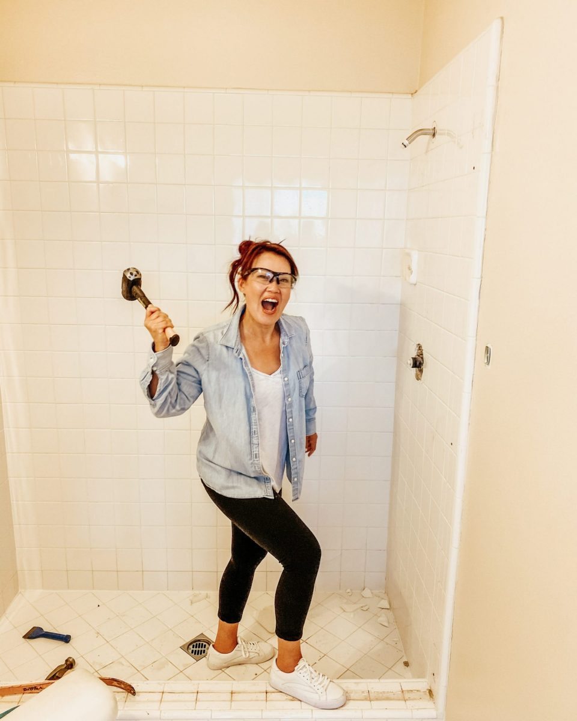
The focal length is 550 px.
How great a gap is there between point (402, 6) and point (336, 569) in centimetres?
223

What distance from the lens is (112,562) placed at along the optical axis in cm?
239

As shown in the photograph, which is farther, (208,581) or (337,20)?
(208,581)

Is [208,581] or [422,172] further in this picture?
[208,581]

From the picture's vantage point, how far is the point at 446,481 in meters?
1.60

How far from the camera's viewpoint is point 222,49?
200 cm

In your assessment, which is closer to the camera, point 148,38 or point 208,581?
point 148,38

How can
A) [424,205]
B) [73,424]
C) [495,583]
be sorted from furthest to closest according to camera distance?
1. [73,424]
2. [424,205]
3. [495,583]

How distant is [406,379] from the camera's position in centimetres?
211

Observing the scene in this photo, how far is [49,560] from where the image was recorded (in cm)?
238

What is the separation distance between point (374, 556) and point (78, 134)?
2.08 metres

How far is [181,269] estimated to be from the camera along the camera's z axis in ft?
7.03

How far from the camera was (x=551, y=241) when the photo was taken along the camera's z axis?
3.37 ft

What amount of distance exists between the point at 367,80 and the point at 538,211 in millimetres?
1227

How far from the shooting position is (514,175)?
1192 millimetres

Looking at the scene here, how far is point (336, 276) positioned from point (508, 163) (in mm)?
1001

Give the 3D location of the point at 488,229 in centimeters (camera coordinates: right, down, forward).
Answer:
(49, -32, 134)

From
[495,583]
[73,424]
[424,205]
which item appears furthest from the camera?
[73,424]

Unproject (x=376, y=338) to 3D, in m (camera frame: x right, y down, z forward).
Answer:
(0.35, -0.09, 2.23)

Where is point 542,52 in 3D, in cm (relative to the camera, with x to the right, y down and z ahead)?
(49, -59, 107)

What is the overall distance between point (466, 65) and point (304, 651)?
1.98 m

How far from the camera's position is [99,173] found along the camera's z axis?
2.07m

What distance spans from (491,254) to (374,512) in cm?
141
